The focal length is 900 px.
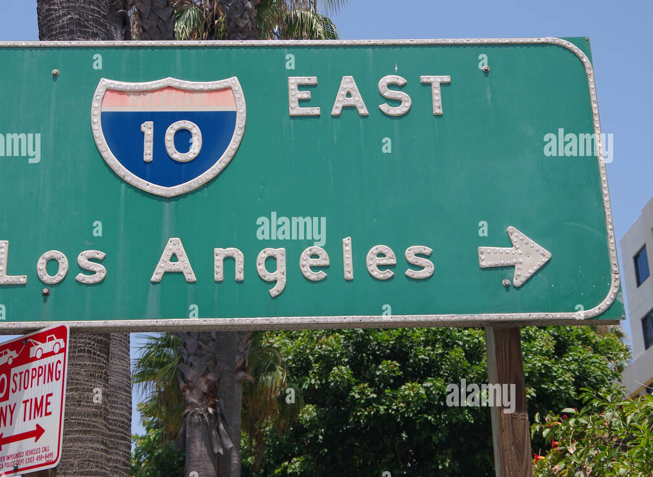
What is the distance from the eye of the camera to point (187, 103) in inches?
240

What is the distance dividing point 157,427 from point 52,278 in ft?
93.0

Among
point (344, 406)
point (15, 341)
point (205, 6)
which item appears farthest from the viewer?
point (344, 406)

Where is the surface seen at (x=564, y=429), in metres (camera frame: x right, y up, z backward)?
(3.55, -2.85, -13.49)

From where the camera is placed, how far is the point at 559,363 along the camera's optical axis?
26.6 m

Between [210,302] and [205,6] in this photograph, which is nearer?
[210,302]

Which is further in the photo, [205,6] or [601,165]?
[205,6]

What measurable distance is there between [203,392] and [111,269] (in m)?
12.3

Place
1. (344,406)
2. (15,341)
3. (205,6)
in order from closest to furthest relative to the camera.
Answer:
(15,341) → (205,6) → (344,406)

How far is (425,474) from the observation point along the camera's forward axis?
84.1 ft

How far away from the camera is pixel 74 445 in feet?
23.7

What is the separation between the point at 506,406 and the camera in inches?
224

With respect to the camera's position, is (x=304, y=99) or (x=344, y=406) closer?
(x=304, y=99)

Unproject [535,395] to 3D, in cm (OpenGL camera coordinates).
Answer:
(592, -446, -2564)

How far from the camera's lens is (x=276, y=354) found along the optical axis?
22965 millimetres

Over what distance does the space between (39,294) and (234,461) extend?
49.2 feet

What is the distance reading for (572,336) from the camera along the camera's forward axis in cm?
2787

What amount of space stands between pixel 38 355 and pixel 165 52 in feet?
7.50

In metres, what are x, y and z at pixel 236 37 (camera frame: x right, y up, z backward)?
(-1.61, 3.60, -16.10)

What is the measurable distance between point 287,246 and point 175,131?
1117 mm

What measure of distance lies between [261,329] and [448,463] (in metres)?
20.3

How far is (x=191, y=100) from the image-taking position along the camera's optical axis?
611 centimetres

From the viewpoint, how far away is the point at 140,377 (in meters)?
22.2
